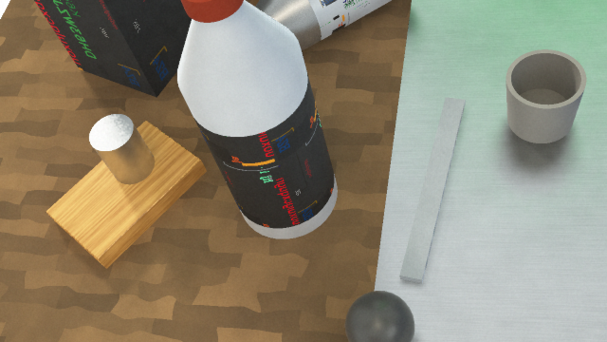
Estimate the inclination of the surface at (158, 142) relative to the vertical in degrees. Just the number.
90
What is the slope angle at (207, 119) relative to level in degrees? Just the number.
90
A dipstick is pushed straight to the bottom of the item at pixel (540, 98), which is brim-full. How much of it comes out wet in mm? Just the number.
34
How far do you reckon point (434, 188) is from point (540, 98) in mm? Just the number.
100
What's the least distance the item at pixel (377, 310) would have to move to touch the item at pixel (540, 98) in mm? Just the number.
146
